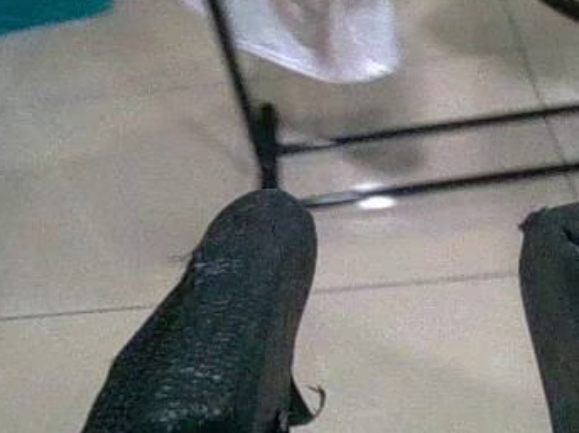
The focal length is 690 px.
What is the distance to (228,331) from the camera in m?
0.068

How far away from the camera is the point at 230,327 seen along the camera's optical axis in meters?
0.068

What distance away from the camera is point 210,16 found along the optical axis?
91.6 cm

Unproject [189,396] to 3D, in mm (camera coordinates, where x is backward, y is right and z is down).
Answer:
(-62, -8, 16)

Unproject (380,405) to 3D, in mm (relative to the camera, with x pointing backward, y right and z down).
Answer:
(-859, 114, 233)

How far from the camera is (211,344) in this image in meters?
0.067

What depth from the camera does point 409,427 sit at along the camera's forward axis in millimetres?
836

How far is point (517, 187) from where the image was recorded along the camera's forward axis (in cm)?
103.1

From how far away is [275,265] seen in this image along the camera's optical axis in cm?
7.8

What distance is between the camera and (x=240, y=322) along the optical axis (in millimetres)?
69

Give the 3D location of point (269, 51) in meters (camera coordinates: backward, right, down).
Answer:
(-0.949, -0.027, -0.228)

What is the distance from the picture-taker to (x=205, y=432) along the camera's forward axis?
0.061 m
